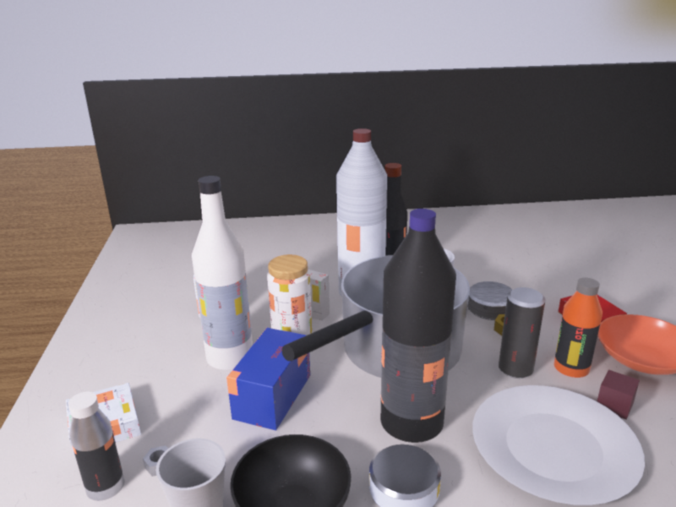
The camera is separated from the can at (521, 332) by thirty-four inches.
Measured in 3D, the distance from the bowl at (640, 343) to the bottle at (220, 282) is twenty-seven inches.
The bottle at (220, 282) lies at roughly thirty-four inches from the camera.
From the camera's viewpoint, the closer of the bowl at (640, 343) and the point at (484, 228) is the bowl at (640, 343).
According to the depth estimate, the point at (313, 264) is forty-nine inches from the camera.
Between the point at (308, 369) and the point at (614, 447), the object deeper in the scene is the point at (308, 369).
